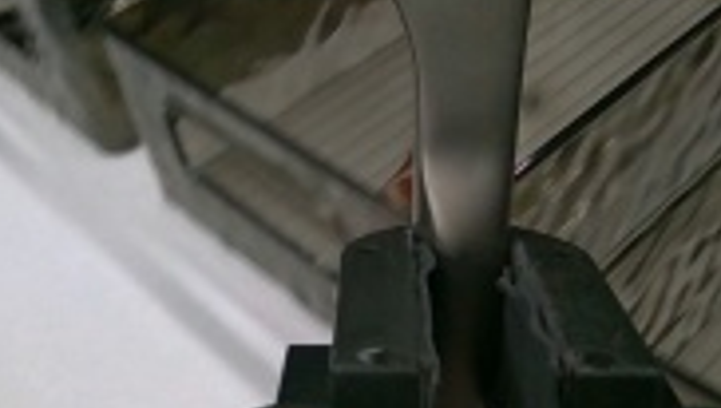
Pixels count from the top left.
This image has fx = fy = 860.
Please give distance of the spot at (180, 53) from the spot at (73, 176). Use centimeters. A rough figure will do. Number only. 7
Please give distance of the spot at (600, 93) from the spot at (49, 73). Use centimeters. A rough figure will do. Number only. 22
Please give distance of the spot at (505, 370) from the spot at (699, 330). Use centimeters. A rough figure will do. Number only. 19
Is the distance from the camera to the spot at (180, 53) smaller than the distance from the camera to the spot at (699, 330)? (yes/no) No.
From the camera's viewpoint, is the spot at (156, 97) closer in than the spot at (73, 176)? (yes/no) Yes.
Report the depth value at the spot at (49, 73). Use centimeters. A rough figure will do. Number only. 34
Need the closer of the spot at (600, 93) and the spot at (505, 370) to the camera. spot at (505, 370)
